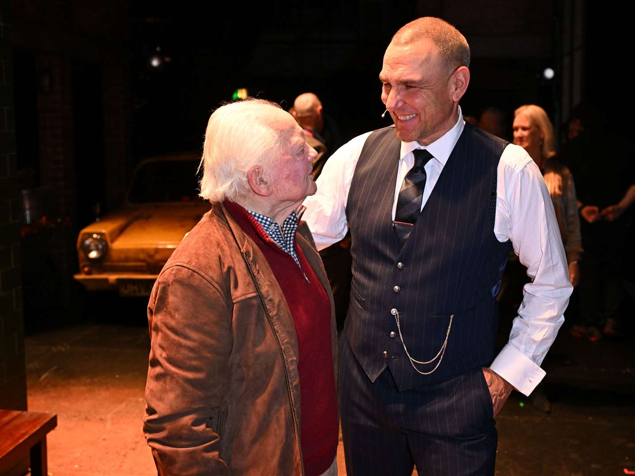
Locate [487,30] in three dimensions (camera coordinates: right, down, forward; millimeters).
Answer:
(2764, -3365, 11938)

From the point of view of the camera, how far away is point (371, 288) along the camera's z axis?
2338 mm

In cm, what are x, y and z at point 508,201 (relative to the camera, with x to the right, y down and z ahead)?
(59, -11, 227)

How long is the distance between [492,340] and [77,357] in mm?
4584

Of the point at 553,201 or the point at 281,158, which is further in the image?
the point at 553,201

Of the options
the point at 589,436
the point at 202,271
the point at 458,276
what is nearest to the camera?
the point at 202,271

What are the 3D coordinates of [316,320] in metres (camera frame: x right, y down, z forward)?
(0.00, 0.23, 2.04)

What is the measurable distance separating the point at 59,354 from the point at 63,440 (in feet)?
5.89

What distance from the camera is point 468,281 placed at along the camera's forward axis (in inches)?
88.5

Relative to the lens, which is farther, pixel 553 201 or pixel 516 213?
pixel 553 201

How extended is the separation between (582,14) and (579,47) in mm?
423

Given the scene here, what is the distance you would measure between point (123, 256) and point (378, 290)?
484cm

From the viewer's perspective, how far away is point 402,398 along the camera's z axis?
7.47 ft

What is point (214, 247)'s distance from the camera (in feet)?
6.08

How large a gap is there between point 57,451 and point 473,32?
9.73 metres

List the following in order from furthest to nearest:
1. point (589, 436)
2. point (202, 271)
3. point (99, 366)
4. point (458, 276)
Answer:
point (99, 366) → point (589, 436) → point (458, 276) → point (202, 271)

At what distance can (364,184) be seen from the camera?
247cm

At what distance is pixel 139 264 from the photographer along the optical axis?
6714 millimetres

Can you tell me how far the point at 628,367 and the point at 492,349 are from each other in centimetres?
401

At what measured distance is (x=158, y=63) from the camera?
39.3 feet

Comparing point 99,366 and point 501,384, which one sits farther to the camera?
point 99,366

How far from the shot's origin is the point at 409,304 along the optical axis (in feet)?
7.38

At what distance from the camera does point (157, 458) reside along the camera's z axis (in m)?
1.83
